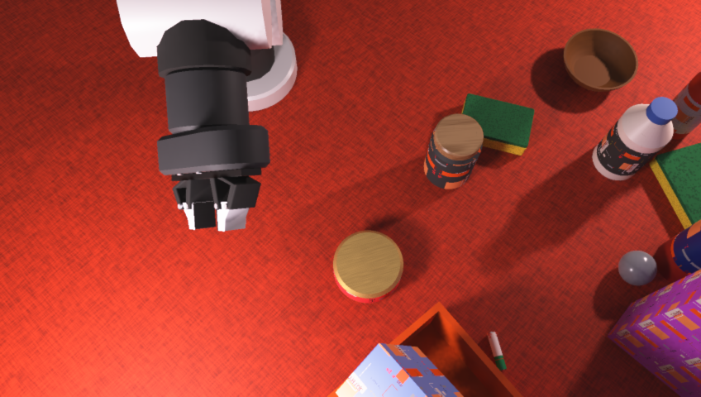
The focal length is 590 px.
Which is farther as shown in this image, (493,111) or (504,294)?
(493,111)

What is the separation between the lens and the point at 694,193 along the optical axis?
752 mm

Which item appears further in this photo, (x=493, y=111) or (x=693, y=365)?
(x=493, y=111)

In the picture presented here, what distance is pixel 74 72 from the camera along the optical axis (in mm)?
849

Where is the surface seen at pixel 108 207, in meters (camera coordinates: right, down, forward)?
(-0.317, 0.011, 0.769)

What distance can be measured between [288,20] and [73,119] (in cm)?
33.9

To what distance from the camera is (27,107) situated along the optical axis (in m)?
0.83

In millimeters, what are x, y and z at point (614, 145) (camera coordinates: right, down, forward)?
(332, -66, 736)

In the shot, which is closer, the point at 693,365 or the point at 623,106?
the point at 693,365

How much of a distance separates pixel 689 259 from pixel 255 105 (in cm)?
57.4

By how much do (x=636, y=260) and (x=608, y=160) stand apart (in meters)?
0.14

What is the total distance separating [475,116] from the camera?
31.10 inches

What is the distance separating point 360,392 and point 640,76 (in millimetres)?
626

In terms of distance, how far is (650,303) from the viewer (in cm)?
64.6

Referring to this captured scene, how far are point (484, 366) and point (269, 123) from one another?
42.7cm

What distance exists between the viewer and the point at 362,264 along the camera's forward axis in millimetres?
704

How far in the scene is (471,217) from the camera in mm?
765

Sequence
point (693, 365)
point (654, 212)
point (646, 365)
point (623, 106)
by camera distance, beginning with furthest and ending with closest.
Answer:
point (623, 106), point (654, 212), point (646, 365), point (693, 365)

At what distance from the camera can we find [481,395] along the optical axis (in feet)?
2.22

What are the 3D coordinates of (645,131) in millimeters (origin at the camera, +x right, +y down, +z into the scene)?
(348, -79, 691)

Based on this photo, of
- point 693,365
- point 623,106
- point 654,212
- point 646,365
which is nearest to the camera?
point 693,365

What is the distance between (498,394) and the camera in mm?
654
